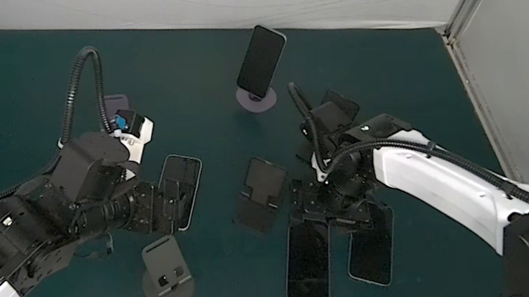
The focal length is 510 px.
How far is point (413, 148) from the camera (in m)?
0.590
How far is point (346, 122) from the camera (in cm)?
73.3
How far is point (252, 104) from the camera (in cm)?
111.3
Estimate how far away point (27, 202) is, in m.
0.539
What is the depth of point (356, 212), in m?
0.783
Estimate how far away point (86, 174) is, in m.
0.511
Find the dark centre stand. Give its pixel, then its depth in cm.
(259, 200), 91.5 cm
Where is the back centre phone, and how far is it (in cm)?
(263, 53), 100.2 cm
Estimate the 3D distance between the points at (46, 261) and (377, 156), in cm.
39.4
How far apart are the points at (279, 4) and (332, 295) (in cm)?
65.1
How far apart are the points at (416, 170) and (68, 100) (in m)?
0.388
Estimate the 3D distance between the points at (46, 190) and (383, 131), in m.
0.412
